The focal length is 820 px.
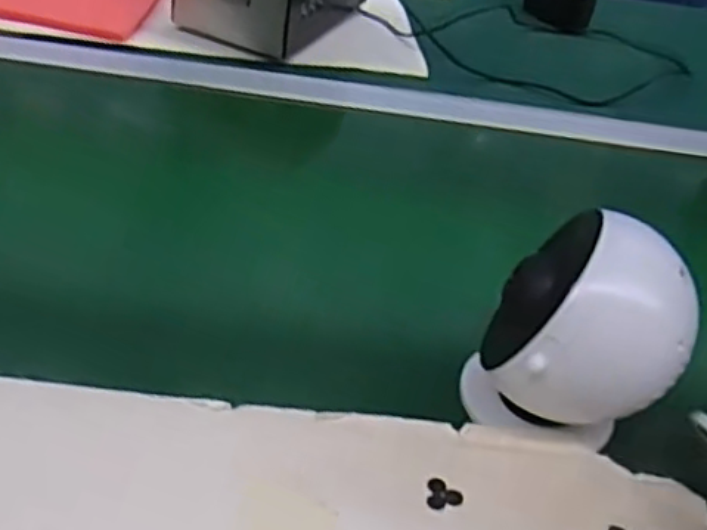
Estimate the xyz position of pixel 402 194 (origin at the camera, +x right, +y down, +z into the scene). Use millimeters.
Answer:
(72, -109, 1336)

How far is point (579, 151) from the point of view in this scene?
128.0 cm

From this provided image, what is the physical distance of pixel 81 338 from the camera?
1.46 meters

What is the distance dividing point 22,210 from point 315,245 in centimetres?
50.3

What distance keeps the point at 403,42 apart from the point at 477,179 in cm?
47.1

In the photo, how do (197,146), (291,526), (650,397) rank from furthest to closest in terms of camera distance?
(197,146) > (650,397) > (291,526)

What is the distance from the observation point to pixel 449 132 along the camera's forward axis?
4.226ft

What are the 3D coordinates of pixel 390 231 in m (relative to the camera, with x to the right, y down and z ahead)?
(0.055, -0.052, 1.360)

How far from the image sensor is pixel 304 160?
133.2cm

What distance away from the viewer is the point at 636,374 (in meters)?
0.41

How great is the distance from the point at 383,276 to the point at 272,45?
2.163 ft

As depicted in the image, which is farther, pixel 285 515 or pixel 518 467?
pixel 518 467

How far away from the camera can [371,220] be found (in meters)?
1.36

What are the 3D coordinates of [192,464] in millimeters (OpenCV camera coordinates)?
(-80, 98, 390)

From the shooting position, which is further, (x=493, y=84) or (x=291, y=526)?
(x=493, y=84)

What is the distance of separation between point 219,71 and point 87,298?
760mm

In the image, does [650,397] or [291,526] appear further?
[650,397]

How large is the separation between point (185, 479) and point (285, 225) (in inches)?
39.41

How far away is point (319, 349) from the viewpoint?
1418 millimetres

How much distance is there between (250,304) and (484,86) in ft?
2.31

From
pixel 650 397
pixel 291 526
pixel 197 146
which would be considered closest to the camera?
pixel 291 526

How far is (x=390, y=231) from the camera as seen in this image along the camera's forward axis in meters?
1.36

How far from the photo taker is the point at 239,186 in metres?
1.35
